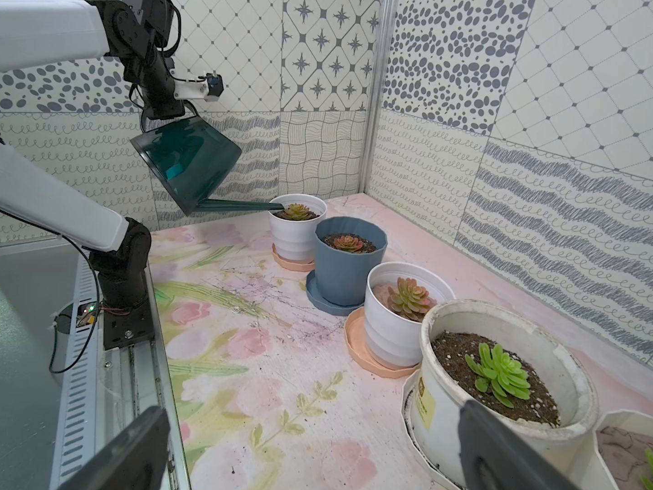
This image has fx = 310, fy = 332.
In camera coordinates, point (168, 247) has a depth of 0.70m.
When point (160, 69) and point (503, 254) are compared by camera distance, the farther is point (503, 254).
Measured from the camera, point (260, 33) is 0.73m away.
